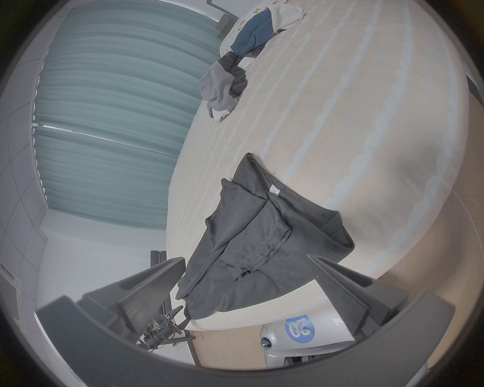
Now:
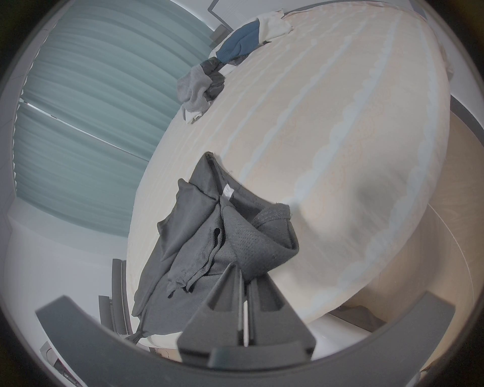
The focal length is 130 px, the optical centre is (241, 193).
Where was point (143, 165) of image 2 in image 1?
[169, 161]
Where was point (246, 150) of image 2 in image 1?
[288, 153]
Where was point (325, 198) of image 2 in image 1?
[359, 200]
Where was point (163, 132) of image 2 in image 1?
[186, 128]
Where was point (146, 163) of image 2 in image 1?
[172, 159]
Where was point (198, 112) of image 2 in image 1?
[226, 110]
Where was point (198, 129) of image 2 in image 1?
[229, 128]
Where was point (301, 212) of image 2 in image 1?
[341, 211]
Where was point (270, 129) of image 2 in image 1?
[309, 133]
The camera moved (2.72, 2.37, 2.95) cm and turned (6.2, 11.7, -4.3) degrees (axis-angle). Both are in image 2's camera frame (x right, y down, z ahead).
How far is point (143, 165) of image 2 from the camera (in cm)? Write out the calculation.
Same point in image 1: (169, 161)
Lens distortion: too large to triangulate
Depth by eye: about 144.5 cm
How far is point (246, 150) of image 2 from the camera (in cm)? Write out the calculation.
Same point in image 1: (288, 153)
Lens distortion: small
Corrected for the turn = (288, 153) rotated by (-6.2, -11.7, 4.3) degrees = (261, 172)
Disparity in y = 172 - 150 = 22 px
Pixels from centre = 172 - 193 = -21 px
Depth = (focal length * move down - pixels from centre * move ahead) / disparity = (130 * 2.37 - (-21) * 2.95) / 22 = (308.1 - (-61.95)) / 22 = 370.05 / 22 = 16.8 cm
